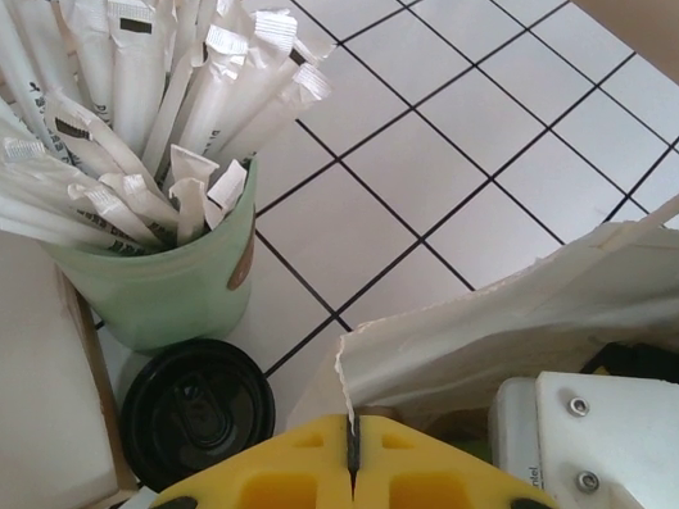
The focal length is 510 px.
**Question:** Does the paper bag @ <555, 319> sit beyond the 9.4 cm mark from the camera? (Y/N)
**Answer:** Y

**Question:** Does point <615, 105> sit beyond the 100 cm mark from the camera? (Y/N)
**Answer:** N

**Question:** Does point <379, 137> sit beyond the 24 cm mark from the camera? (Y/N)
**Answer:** Y

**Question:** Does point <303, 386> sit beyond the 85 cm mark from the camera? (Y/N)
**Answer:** N

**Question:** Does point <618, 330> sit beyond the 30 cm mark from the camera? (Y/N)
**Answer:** N

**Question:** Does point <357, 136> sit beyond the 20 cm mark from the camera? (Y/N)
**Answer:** Y

